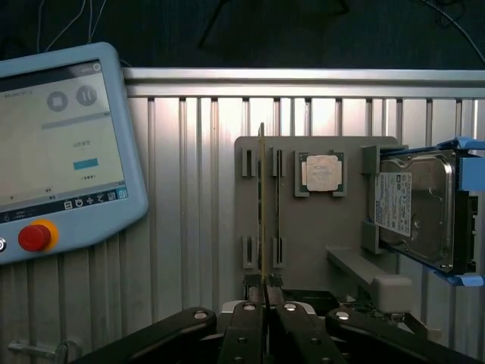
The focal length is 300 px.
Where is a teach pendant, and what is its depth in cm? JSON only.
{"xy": [61, 152], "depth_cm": 34.6}
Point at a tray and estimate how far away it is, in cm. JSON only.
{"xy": [303, 251], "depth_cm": 38.1}
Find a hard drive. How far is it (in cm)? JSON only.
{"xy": [417, 208], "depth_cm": 27.4}
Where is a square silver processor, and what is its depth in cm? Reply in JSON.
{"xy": [322, 173], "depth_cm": 36.4}
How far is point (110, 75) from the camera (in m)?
0.343
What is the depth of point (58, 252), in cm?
34.2
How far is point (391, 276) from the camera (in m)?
0.253
